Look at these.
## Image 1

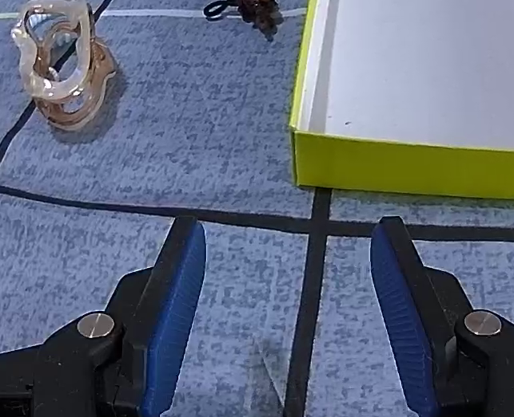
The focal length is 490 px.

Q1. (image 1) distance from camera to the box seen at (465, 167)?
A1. About 0.173 metres

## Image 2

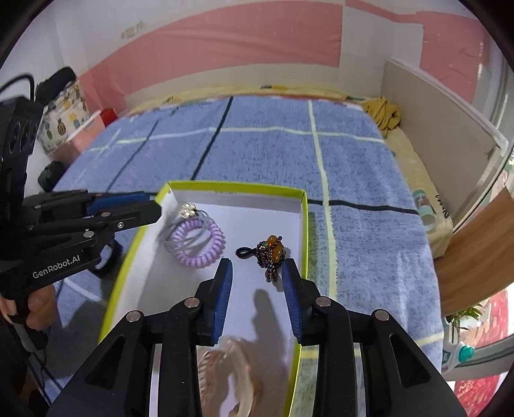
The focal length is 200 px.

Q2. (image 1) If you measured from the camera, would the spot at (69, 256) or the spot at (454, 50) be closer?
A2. The spot at (69, 256)

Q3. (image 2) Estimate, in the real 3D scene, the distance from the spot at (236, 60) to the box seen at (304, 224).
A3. About 1.303 metres

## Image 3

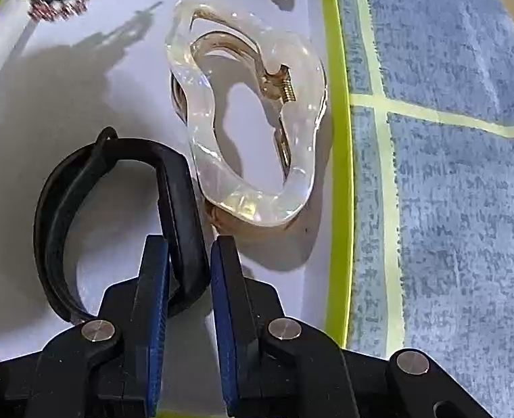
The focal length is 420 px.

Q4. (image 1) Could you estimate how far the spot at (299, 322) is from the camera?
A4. About 0.166 metres

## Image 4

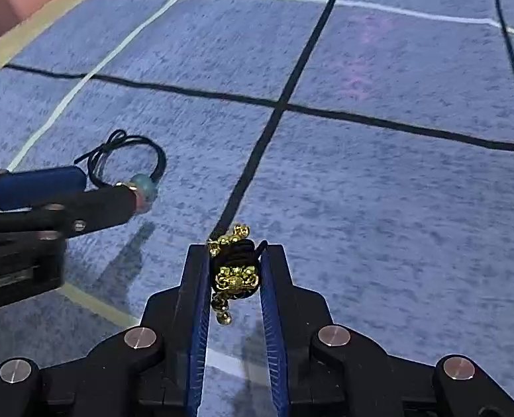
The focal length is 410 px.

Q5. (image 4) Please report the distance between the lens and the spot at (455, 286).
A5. About 0.165 metres

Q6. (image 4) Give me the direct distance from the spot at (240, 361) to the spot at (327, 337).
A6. About 0.086 metres

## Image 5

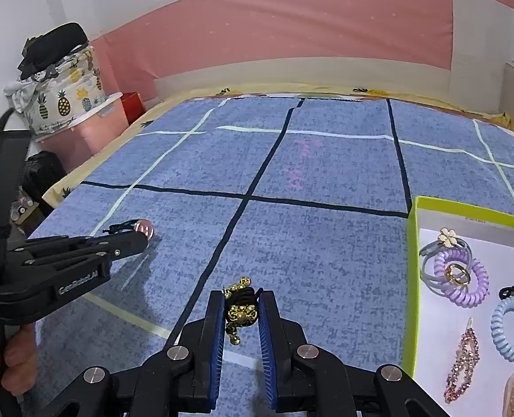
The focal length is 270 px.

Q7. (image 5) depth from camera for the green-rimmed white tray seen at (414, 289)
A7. About 0.145 metres

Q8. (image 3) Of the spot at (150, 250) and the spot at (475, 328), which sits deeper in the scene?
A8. The spot at (475, 328)

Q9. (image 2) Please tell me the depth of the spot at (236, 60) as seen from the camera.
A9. About 0.976 metres

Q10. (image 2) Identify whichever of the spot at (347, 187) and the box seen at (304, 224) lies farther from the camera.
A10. The spot at (347, 187)

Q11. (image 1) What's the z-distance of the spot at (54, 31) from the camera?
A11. About 0.255 metres

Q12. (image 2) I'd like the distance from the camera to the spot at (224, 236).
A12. About 0.191 metres

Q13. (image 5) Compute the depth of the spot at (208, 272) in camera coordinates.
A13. About 0.209 metres

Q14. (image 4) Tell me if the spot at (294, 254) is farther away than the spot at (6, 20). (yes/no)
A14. No

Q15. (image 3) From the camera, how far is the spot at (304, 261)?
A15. About 0.143 metres

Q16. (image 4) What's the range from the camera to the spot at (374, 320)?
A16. About 0.162 metres

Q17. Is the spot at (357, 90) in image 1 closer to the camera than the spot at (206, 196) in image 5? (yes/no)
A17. Yes

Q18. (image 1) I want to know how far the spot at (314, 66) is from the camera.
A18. About 0.226 metres

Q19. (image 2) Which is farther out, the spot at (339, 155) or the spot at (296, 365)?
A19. The spot at (339, 155)

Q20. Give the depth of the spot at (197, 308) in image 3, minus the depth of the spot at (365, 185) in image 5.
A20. -0.137 metres

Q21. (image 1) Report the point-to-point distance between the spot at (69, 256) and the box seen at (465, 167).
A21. About 0.157 metres

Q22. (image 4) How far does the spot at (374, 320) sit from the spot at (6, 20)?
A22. About 1.446 metres

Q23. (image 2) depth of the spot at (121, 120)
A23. About 0.468 metres

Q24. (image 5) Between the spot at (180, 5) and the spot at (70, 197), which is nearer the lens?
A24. The spot at (70, 197)

